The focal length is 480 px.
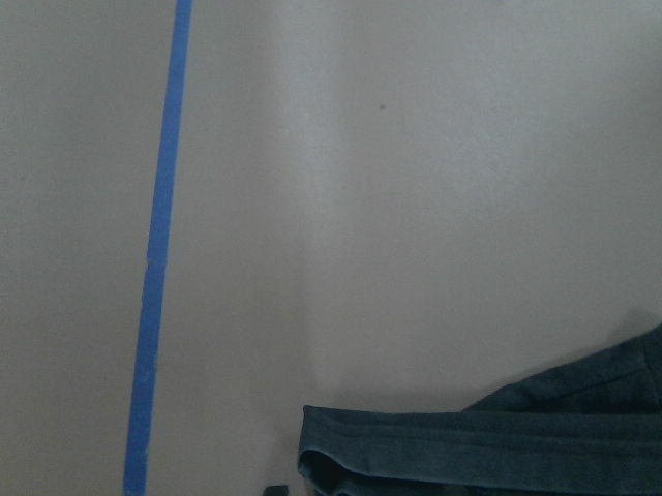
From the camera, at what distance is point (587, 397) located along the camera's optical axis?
237 mm

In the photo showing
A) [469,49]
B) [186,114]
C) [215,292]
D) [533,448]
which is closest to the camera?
[533,448]

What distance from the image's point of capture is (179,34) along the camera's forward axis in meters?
0.291

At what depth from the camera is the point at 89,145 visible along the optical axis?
26.5cm

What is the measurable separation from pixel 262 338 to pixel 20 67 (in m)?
0.214

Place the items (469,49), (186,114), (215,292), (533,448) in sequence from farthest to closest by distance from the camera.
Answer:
1. (469,49)
2. (186,114)
3. (215,292)
4. (533,448)

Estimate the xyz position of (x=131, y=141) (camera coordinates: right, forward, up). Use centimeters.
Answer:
(-11.1, 26.7, 6.1)

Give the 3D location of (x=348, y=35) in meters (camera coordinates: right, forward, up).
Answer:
(0.010, 0.299, 0.134)

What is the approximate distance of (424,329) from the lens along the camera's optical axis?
244 mm

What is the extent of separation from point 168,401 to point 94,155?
0.139 meters

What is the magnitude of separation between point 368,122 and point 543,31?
0.136 m

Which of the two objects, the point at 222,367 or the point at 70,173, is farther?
the point at 70,173

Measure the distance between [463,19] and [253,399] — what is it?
264 mm

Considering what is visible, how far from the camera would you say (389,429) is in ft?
0.709

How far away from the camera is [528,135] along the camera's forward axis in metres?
0.284

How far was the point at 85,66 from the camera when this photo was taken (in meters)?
0.280

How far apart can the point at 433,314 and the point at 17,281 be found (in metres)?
0.210

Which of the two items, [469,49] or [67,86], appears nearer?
[67,86]

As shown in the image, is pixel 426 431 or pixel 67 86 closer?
pixel 426 431

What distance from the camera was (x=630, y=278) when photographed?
26.0cm

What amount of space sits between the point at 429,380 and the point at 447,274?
2.20 inches

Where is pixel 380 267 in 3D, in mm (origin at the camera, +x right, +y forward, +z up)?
(26, 253, -9)

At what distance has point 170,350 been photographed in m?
0.233
